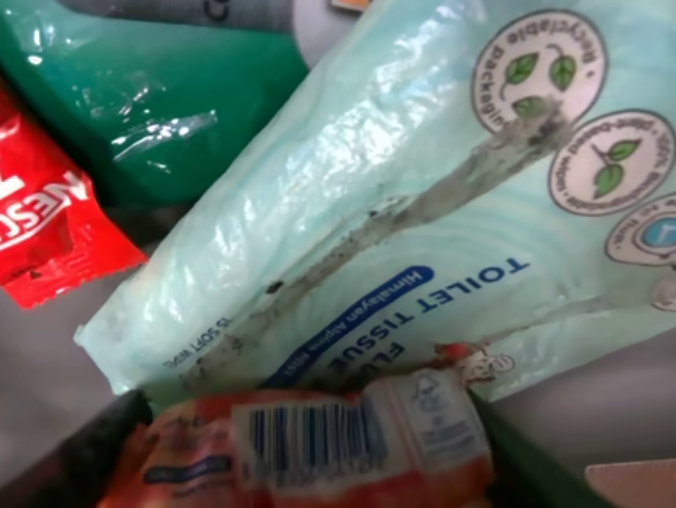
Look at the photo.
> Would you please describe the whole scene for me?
Several packaged items lie close together on a grey surface. A pale green pack labelled as toilet tissue, with grey dirty-looking streaks, fills much of the view, with a red packet and a shiny green item to its left. An orange-red packet with a barcode is in front, at the bottom of the photo.
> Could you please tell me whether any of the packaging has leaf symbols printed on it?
Yes, it does.
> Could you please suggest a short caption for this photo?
Assorted packaged items seen close up
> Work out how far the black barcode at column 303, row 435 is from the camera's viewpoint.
Approx. 2.9 in
